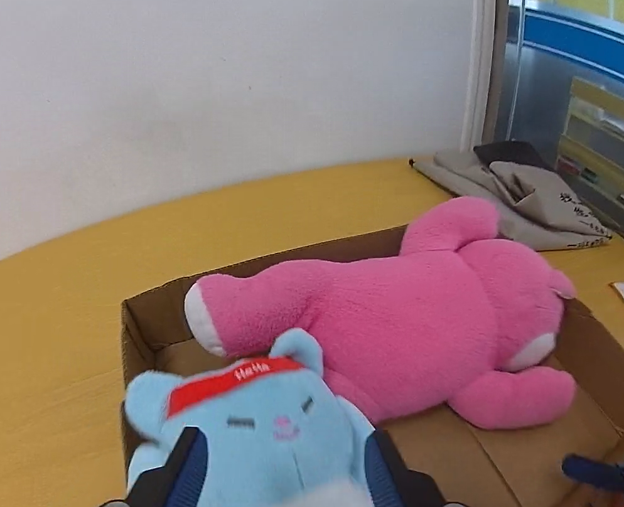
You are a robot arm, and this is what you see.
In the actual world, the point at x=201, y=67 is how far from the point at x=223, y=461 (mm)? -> 614
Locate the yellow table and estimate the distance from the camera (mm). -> x=32, y=302, 460 millimeters
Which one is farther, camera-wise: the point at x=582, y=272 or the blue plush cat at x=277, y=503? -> point at x=582, y=272
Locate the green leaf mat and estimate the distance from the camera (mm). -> Not in this picture.
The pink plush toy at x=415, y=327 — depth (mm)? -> 293
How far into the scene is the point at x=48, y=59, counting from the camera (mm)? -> 457
